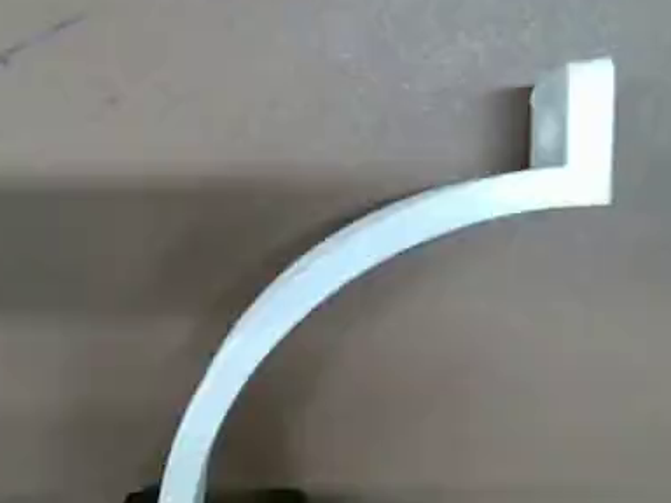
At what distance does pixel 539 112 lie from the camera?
135 mm

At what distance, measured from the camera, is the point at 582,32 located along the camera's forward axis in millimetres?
139

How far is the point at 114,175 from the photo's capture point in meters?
0.137

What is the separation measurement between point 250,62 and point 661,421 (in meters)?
0.116

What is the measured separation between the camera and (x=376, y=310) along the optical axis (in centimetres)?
14.5

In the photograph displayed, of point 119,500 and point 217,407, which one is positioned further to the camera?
point 119,500

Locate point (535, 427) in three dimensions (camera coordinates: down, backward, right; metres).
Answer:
(0.038, -0.150, 0.043)

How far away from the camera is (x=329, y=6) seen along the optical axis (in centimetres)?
13.6

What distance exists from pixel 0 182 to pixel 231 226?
0.050m

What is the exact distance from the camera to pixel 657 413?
0.497 feet

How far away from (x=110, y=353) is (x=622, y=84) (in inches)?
4.66

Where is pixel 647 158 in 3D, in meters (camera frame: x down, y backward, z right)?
(-0.018, -0.144, 0.062)

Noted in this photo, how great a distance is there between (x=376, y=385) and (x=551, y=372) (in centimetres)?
3.7

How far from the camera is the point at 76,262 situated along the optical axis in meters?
0.139

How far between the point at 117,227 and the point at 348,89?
5.5 centimetres

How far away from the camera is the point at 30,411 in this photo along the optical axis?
0.143m

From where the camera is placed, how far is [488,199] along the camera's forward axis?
4.83 inches

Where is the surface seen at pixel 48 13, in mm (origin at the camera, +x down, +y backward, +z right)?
(-48, -132, -58)

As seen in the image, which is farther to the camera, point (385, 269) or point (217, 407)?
point (385, 269)

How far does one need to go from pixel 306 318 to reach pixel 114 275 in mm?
42
